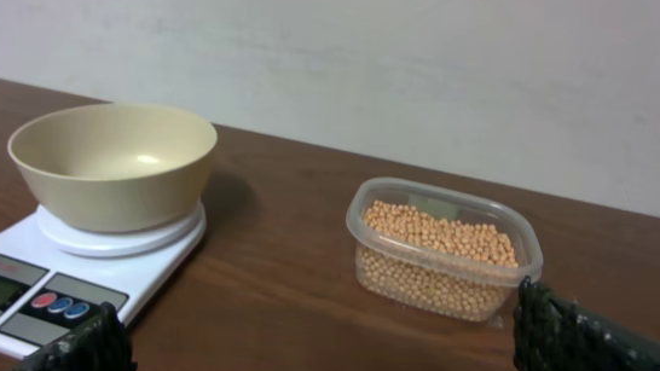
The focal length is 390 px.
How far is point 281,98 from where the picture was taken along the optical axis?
620 mm

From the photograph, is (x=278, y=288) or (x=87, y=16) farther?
(x=87, y=16)

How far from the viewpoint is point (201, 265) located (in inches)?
14.01

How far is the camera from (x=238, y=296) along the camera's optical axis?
32.8cm

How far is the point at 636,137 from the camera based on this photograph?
1.775ft

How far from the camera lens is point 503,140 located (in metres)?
0.58

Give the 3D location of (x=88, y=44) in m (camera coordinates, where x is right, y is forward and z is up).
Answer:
(-0.412, 0.648, 0.242)

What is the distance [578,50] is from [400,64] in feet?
0.72

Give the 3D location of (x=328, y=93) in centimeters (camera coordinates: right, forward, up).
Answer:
(-0.4, 60.2, 14.0)

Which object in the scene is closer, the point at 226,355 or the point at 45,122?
the point at 226,355

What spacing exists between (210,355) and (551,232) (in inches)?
16.98

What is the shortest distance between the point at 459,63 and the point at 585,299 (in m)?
0.33

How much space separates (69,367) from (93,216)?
254 millimetres

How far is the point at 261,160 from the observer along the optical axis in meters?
0.57

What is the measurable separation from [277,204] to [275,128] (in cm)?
21.6

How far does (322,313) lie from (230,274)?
91 mm

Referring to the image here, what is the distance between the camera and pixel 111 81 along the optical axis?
0.67 m

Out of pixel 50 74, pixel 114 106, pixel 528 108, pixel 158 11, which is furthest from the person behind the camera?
pixel 50 74

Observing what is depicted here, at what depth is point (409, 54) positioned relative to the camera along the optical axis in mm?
554

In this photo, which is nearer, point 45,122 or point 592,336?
point 592,336

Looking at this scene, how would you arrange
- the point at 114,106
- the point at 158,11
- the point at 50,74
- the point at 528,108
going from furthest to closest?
the point at 50,74
the point at 158,11
the point at 528,108
the point at 114,106

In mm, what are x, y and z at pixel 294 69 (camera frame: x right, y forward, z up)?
(-55, 596, 176)

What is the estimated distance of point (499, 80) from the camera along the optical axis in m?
0.54
